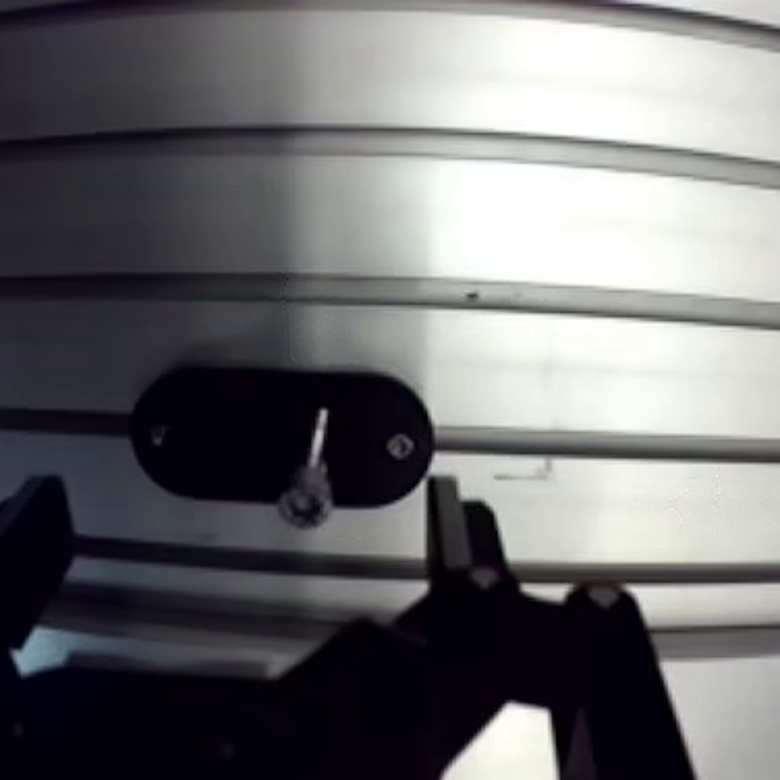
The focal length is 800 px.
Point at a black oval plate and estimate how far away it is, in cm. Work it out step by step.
Location: (223, 424)
Edges: (131, 430), (431, 443)
Size in pixels = √((431 − 131)² + (443 − 430)²) = 300 px
True size ≈ 10.3 cm
Depth = focal length × true size / size in pixels = 800 × 10.3 / 300 = 27.5 cm
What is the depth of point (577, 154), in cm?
25.1
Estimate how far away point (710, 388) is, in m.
0.264
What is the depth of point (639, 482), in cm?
27.4
